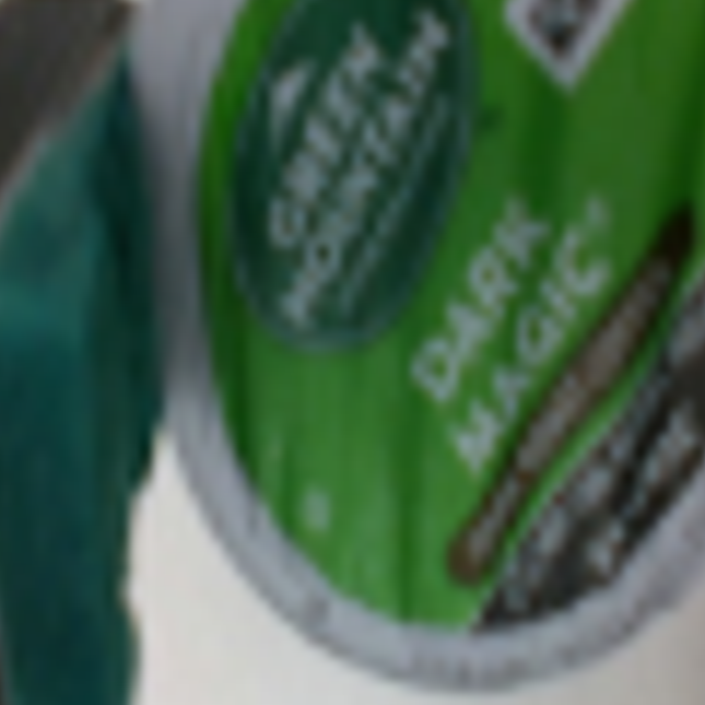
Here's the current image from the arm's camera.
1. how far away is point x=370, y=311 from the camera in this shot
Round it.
around 11 cm
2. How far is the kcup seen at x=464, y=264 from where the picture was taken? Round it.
around 10 cm
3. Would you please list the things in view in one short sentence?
There is a green-lidded coffee pod with a grey rim, a teal object along the left edge, and a pale surface underneath.
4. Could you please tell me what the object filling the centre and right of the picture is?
It is a coffee pod with a printed green lid.
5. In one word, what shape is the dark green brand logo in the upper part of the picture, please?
Oval
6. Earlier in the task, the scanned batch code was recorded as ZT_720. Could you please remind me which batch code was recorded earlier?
Batch code ZT_720
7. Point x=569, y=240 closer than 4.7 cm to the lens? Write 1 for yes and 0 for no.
0
